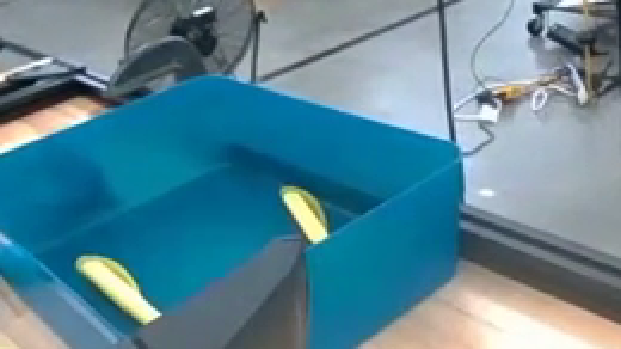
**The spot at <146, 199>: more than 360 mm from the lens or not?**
yes

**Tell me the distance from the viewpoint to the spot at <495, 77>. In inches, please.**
I'd estimate 115.7 in.

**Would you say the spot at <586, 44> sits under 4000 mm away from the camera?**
yes

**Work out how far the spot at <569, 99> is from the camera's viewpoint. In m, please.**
Around 2.636 m.

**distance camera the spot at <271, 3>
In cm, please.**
About 468.3 cm from the camera.

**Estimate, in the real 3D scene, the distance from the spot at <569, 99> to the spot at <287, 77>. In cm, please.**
Somewhere around 130.0 cm.

